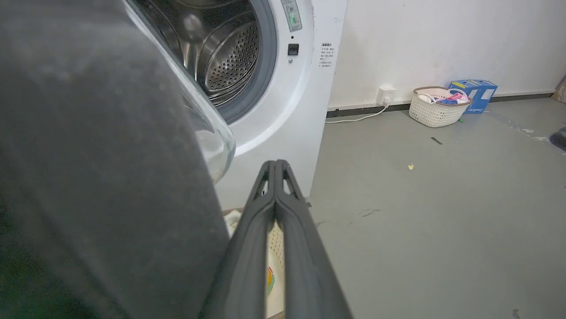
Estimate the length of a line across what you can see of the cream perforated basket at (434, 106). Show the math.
Physical size ≈ 28.3 cm
Edges: (410, 103), (464, 110)
Size in pixels = sqrt((464 - 410)^2 + (110 - 103)^2) = 54 px
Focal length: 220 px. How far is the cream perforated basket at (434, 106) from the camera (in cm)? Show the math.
Distance = focal length * physical size / size in pixels = 220 * 28.3 / 54 = 115.3 cm
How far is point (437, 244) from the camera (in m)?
0.621
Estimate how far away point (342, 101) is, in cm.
116.6
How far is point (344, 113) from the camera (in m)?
1.204
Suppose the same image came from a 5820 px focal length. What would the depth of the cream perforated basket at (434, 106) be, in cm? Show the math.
Distance = focal length * physical size / size in pixels = 5820 * 28.3 / 54 = 3050.1 cm
